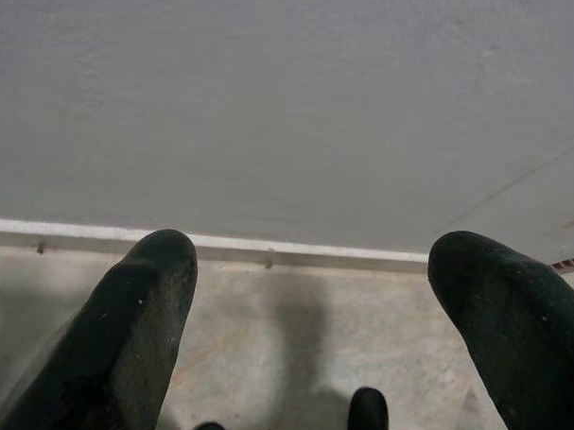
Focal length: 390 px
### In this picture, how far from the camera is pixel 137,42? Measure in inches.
9.3

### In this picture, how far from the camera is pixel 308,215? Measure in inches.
20.5

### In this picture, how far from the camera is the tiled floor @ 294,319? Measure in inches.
27.6

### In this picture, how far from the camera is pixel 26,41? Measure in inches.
9.3

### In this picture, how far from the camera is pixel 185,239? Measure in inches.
4.0

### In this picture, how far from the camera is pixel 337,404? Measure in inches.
26.5

